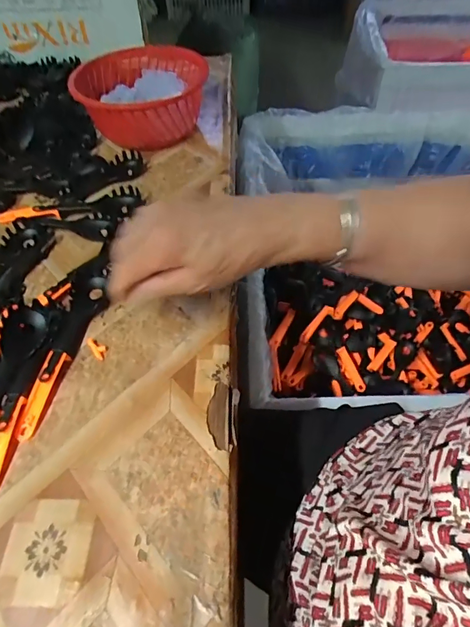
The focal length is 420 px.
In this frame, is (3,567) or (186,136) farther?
(186,136)

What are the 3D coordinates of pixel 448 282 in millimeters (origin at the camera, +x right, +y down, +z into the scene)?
(182, -26, 355)

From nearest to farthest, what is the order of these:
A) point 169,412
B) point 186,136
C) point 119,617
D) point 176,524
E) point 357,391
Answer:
point 119,617, point 176,524, point 169,412, point 186,136, point 357,391

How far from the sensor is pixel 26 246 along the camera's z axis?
452mm

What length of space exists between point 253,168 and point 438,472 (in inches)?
31.69

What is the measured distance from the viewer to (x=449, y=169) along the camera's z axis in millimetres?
1105

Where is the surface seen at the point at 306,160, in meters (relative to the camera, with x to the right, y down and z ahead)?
(0.194, -0.419, 1.137)

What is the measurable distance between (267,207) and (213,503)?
0.704 ft

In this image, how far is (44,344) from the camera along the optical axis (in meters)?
0.363

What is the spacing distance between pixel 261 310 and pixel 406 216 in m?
0.359

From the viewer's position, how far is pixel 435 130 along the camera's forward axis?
1.085 metres

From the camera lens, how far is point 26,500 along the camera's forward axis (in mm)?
298

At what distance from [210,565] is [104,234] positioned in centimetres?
34.1

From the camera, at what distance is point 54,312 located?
0.389 metres

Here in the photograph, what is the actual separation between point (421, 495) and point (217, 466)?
137 mm

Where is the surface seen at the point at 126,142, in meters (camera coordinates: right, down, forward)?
(-0.148, -0.232, 0.566)

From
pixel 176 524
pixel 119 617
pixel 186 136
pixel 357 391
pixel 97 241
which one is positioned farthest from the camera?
pixel 357 391

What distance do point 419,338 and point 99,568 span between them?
706 mm

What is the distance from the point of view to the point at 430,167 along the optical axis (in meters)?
1.109

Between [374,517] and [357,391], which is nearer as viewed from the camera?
[374,517]

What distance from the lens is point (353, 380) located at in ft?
2.209

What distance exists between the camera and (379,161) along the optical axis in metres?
1.100
